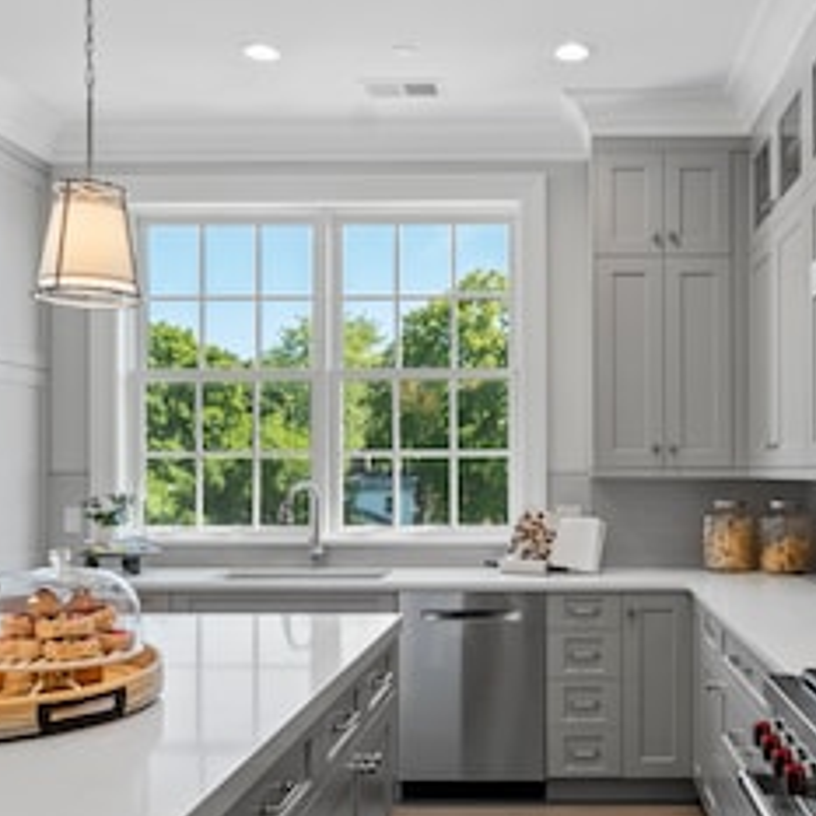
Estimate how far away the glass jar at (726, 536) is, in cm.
477.5
